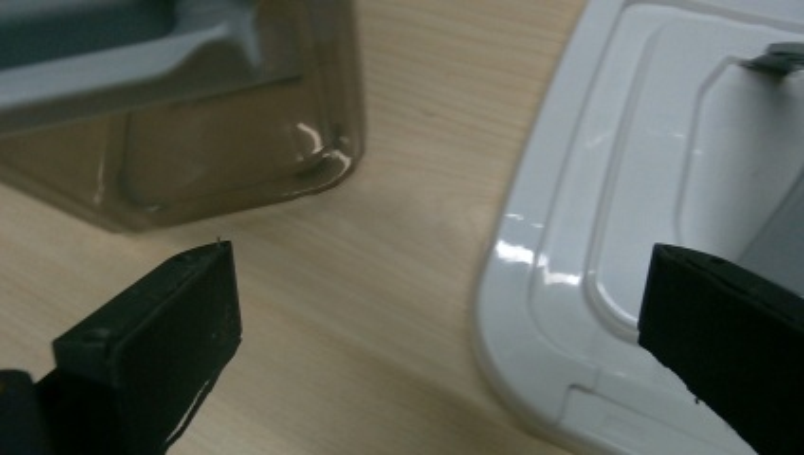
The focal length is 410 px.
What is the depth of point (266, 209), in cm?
18.0
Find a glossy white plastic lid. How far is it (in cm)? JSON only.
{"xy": [662, 158], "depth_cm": 17.9}
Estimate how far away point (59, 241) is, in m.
0.179
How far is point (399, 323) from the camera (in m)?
0.155
